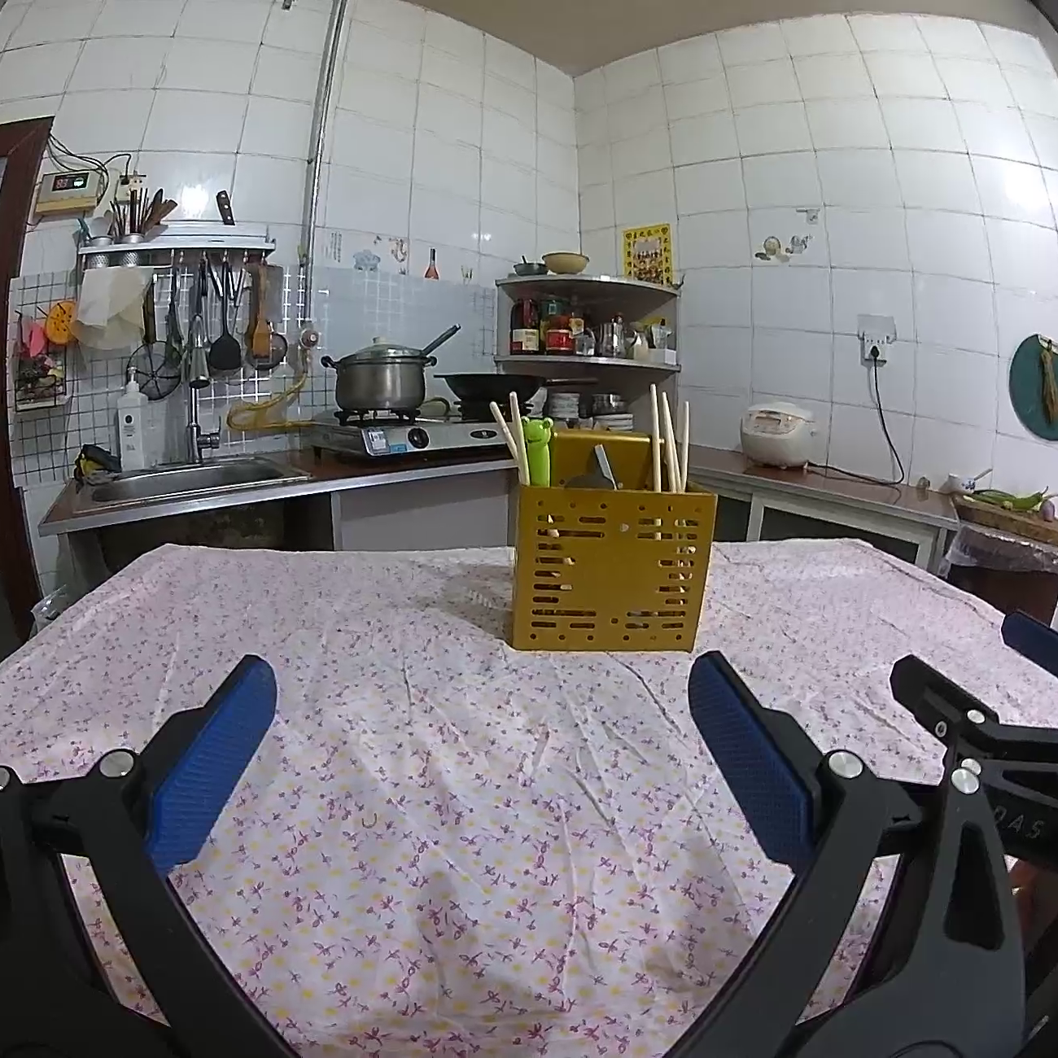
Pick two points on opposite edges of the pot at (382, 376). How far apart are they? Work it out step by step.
Real size: about 18.2 cm
Edges: (390, 343), (402, 412)
Size in pixels = sqrt((402 - 390)^2 + (412 - 343)^2) = 70 px
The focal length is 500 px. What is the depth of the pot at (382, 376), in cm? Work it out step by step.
Depth = focal length * real size / size in pixels = 500 * 18.2 / 70 = 130.0 cm
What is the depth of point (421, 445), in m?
1.192
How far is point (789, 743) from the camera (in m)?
0.066
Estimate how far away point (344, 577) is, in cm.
50.1
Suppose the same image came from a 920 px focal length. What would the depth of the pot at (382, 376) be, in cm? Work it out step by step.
Depth = focal length * real size / size in pixels = 920 * 18.2 / 70 = 239.2 cm
